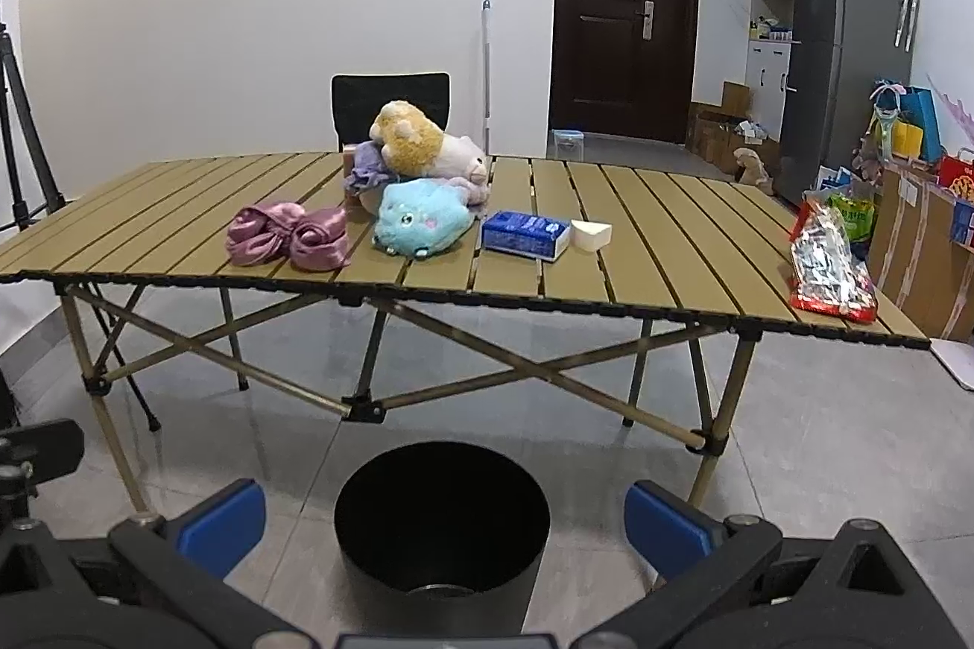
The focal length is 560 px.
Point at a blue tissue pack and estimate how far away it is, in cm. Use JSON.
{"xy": [539, 238], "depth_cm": 49.6}
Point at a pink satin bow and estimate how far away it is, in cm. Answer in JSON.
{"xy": [270, 231], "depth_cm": 49.1}
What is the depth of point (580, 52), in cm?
366.8
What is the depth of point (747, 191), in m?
0.815
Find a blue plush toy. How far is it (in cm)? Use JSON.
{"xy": [423, 217], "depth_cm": 49.6}
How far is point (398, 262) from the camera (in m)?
0.499
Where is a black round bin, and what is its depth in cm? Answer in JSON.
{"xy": [440, 527], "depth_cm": 66.9}
